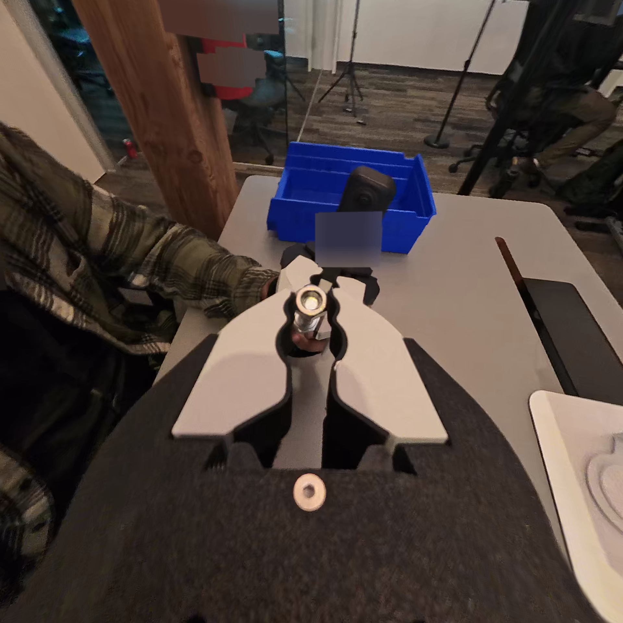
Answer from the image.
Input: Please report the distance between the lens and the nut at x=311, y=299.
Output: 136 millimetres
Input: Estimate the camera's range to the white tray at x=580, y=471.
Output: 317 millimetres
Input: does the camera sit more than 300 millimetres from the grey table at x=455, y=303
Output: yep
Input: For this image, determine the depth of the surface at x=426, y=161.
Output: 2328 millimetres
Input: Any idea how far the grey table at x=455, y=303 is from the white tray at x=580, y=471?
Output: 263 millimetres
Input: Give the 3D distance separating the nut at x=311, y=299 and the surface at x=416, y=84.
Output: 4808 millimetres
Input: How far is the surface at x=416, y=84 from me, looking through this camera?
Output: 3544 millimetres
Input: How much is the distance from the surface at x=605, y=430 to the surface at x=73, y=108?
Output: 2732 millimetres
